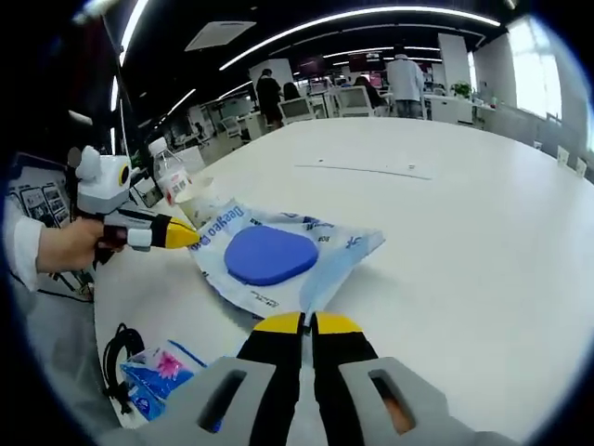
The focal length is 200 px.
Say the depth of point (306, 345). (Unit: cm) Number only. 13.4
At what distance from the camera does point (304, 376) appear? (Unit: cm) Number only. 11.5
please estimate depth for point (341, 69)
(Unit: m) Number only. 3.506
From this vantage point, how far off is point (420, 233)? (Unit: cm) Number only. 19.7
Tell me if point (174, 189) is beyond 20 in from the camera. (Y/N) N.
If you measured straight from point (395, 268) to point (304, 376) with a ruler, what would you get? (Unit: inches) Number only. 5.0
